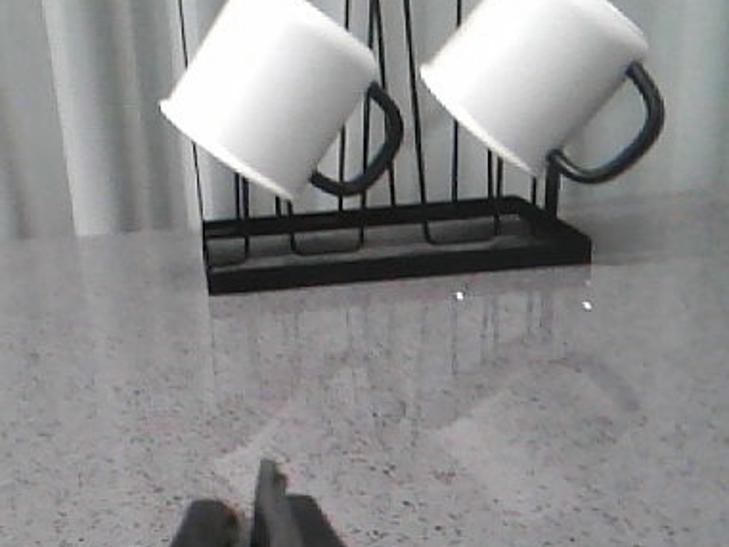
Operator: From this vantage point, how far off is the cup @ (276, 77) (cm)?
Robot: 47.5 centimeters
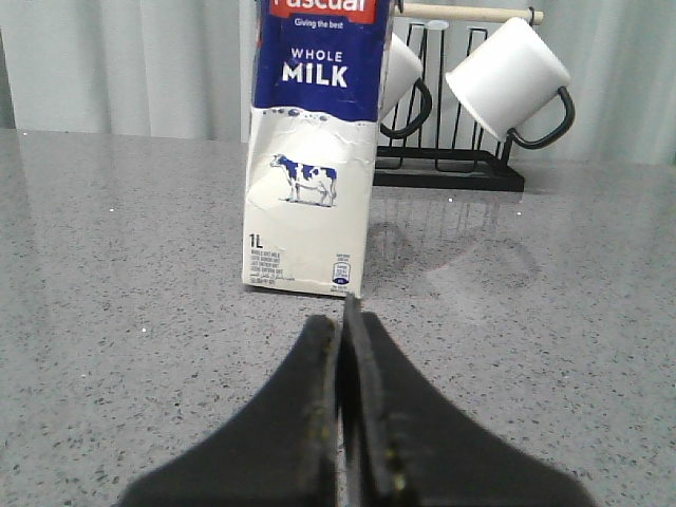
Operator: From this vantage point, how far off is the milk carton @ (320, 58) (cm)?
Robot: 27.0 centimeters
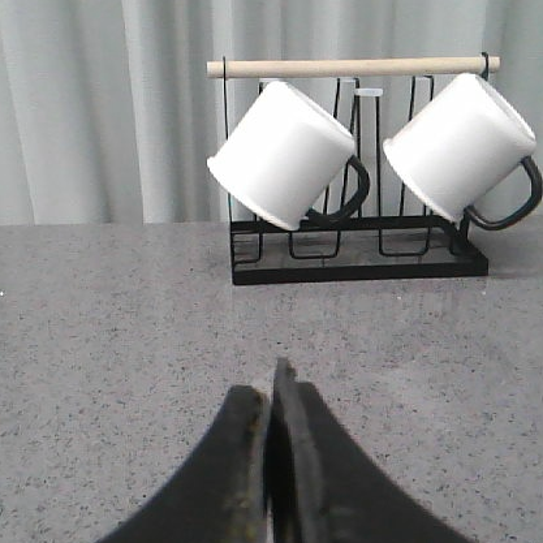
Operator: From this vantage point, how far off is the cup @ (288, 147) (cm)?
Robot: 47.8 centimeters
